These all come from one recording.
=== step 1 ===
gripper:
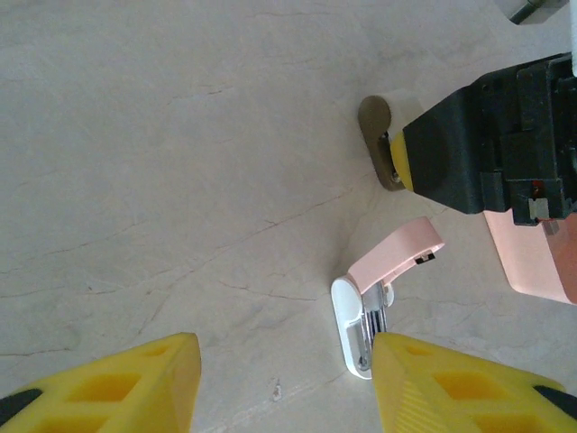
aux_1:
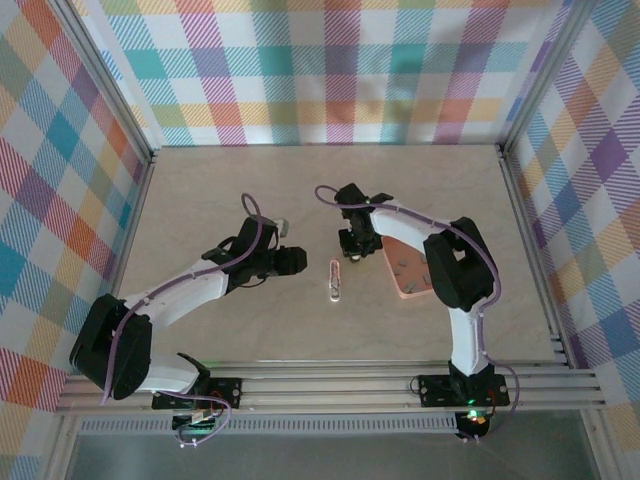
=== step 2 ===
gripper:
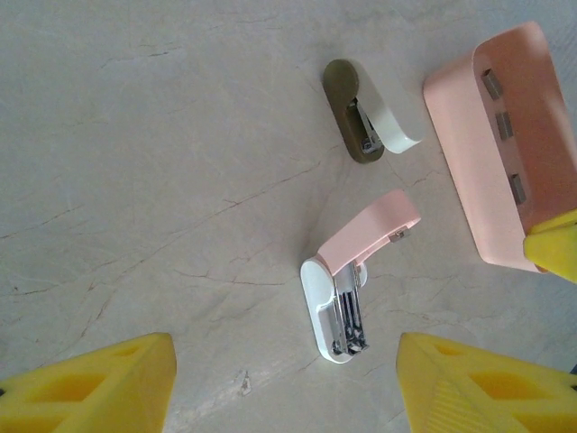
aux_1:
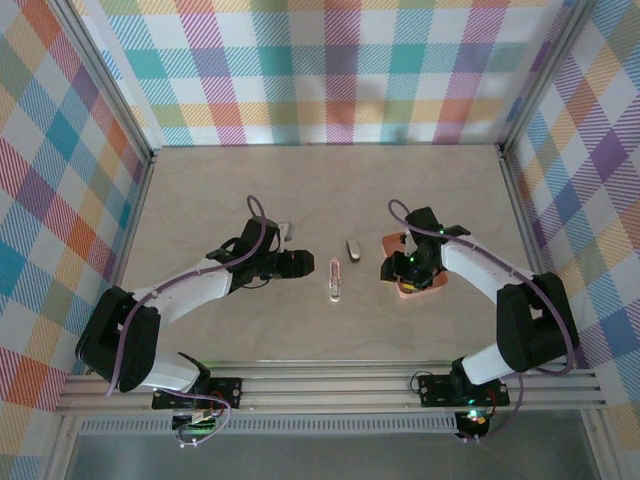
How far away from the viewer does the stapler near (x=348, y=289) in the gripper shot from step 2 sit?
It's 19.3 cm away.
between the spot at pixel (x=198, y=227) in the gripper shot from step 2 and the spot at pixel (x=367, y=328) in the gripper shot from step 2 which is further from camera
It's the spot at pixel (x=367, y=328) in the gripper shot from step 2.
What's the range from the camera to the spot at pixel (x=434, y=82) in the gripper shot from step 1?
The depth is 28.3 cm.
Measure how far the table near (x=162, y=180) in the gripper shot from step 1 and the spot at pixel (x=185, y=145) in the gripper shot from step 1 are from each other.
About 2.2 cm apart.
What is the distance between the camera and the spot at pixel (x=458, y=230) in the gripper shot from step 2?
About 28.7 cm.
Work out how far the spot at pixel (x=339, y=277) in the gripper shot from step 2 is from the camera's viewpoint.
Maybe 18.9 cm.
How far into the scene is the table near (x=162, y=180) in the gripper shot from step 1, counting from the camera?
Close to 17.6 cm.
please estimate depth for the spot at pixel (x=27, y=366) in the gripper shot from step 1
Depth: 14.3 cm.
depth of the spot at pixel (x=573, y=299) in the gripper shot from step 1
About 26.6 cm from the camera.
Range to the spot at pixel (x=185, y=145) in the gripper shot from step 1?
The camera is 18.3 cm from the spot at pixel (x=185, y=145) in the gripper shot from step 1.
